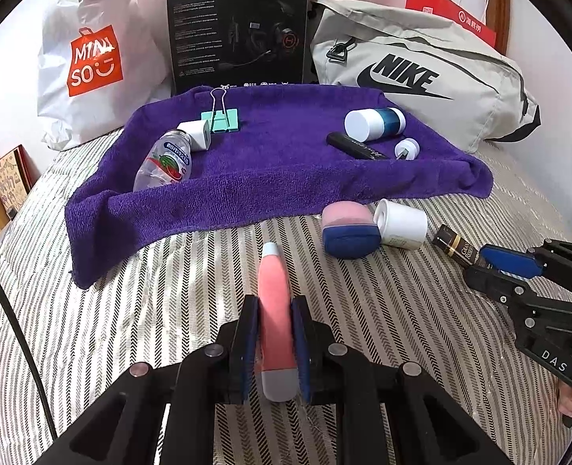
[request] How far into the scene is the purple towel near (278, 173), counting from the camera?
A) 31.0 cm B) 21.1 cm C) 14.3 cm D) 9.7 cm
[reply] C
[request] What's the front-to-back distance from the pink-and-blue case near (350, 228) to the teal binder clip near (221, 119), relative to the camera?
A) 5.8 cm B) 10.3 cm
[reply] B
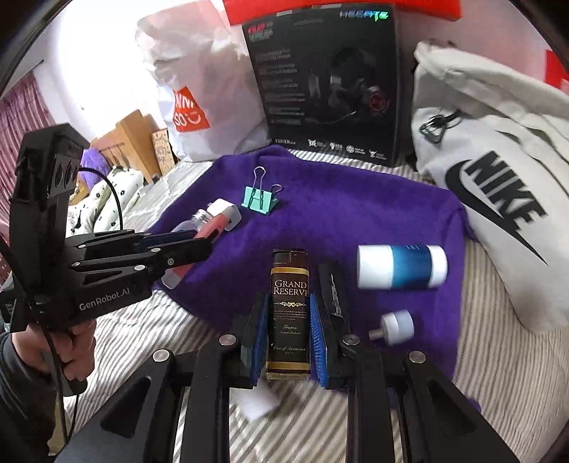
[request] How far into the scene is the brown lighter near (289, 313), counting from the camera?
A) 11.2 cm B) 2.5 cm C) 5.3 cm D) 1.2 cm
[reply] A
[request] What's the front-to-back distance from the spot at pixel (238, 341) to the spot at pixel (347, 286), relative to the camera?
A) 20.1 cm B) 11.0 cm
[reply] B
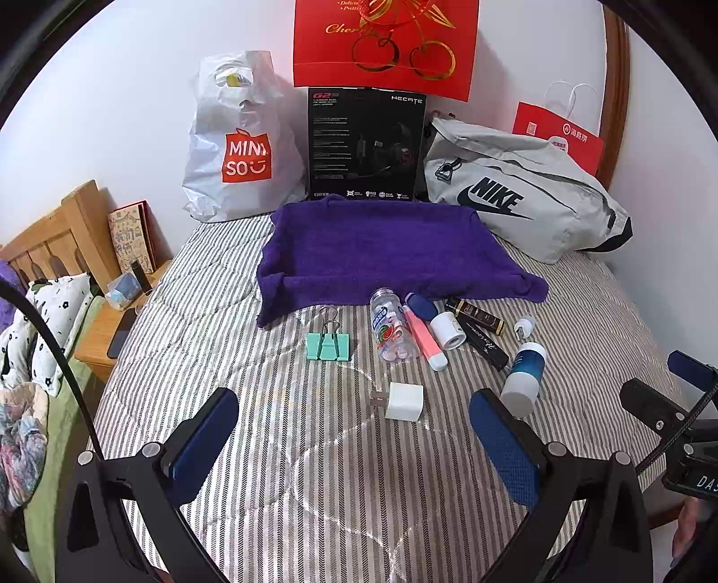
[request] How far into the scene is the striped bed near (314, 493), counting from the camera?
A) 8.3 cm B) 17.9 cm C) 12.2 cm
[reply] B
